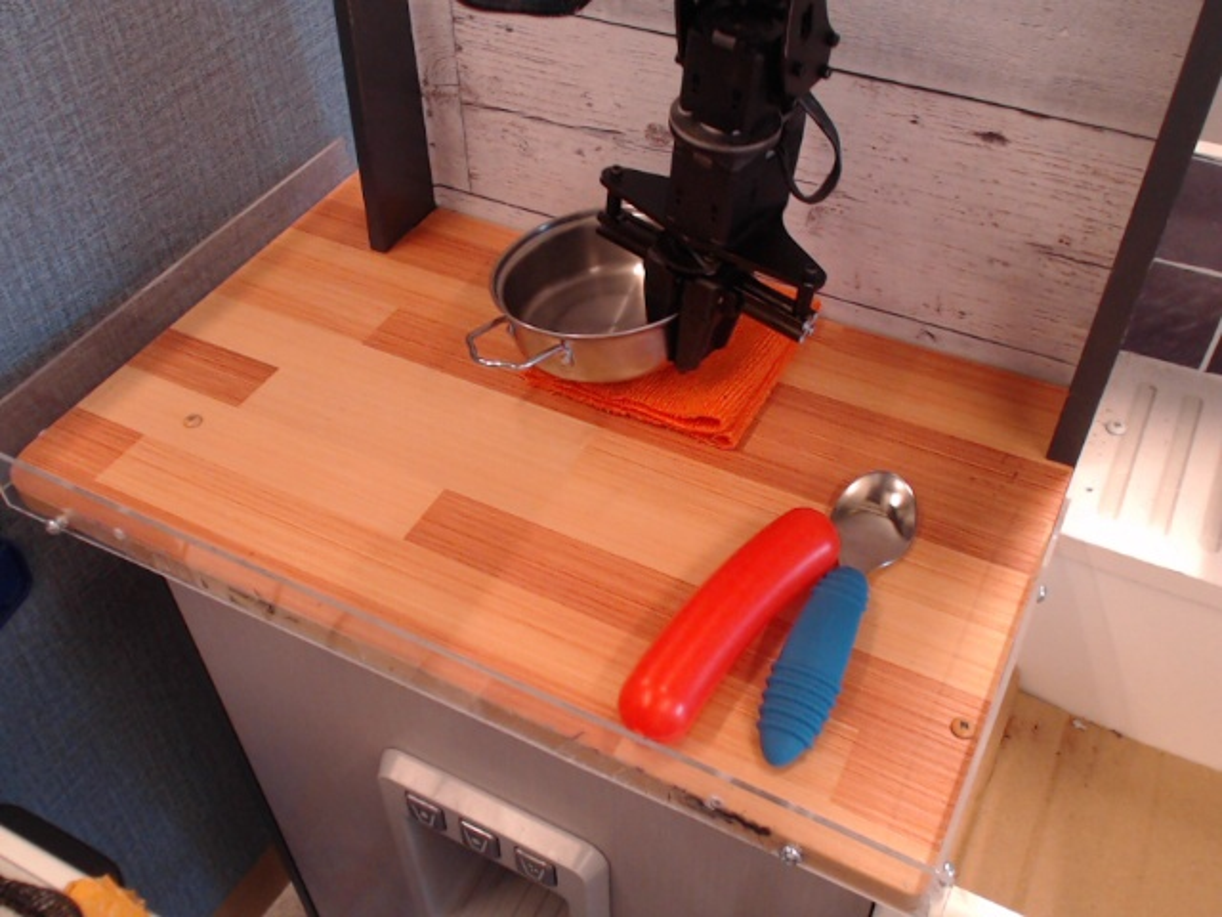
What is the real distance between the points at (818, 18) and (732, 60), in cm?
3.0
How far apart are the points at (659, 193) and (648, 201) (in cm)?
0.7
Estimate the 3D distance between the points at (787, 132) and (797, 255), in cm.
4.5
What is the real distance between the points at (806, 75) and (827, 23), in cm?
1.7
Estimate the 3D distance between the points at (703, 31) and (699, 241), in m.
0.080
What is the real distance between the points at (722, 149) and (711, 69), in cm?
2.6
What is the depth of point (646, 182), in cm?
45.8
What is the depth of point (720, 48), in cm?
38.1
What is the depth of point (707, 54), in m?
0.386
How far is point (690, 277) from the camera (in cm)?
45.9
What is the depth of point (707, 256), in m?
0.459
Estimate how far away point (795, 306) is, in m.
0.436
